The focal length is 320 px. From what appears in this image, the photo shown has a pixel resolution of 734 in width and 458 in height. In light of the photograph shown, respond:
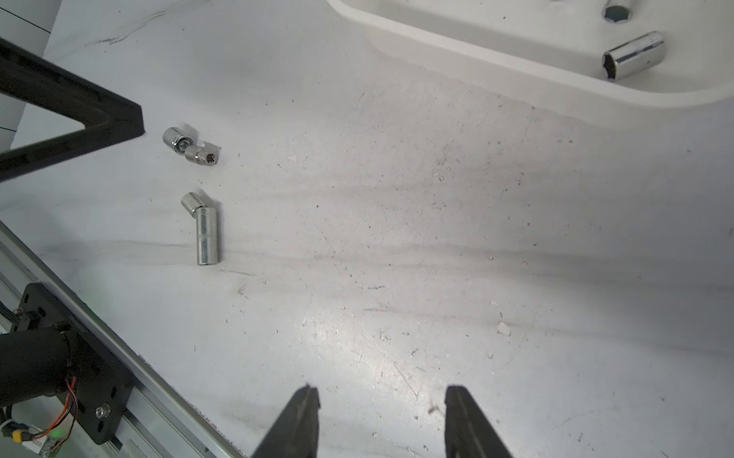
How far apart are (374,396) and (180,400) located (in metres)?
0.193

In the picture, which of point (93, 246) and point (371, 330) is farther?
point (93, 246)

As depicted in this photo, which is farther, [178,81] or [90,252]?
[90,252]

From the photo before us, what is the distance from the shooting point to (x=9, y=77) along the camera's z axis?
14.1 centimetres

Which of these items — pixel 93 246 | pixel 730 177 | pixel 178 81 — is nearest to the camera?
pixel 730 177

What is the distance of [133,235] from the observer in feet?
1.147

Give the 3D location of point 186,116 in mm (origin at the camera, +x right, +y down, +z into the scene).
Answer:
(-182, -107, 334)

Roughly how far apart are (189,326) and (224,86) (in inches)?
8.45

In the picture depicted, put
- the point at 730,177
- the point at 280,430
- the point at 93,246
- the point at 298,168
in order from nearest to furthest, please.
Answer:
the point at 280,430 → the point at 730,177 → the point at 298,168 → the point at 93,246

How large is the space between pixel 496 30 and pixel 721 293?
0.198 metres

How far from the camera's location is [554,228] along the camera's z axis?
0.199 meters

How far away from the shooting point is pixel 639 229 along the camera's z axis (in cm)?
18.2

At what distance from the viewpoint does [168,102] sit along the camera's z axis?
1.136 feet

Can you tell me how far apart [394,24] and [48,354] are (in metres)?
0.421

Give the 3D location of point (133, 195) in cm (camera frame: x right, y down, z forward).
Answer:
(-24.7, -3.4, 35.6)

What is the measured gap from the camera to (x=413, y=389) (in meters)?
0.226

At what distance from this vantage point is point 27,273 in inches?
16.32

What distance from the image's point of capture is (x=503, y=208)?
0.694 feet

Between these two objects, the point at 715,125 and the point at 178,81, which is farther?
the point at 178,81

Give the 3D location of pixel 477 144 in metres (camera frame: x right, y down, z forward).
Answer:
(0.077, -0.055, 0.221)

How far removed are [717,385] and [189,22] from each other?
1.641 ft

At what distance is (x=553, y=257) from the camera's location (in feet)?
0.649

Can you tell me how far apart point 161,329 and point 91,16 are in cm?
38.2
